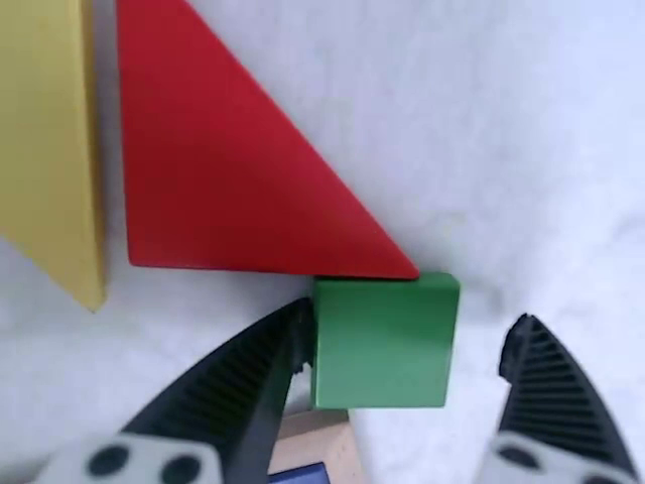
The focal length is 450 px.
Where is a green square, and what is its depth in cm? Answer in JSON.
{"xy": [384, 343], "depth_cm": 11.7}
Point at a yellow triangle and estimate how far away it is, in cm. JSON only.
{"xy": [51, 141], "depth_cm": 9.9}
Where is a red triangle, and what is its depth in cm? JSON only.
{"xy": [212, 171], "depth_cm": 10.6}
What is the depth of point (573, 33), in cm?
10.7
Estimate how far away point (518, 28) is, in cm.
10.5
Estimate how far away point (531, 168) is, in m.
0.12
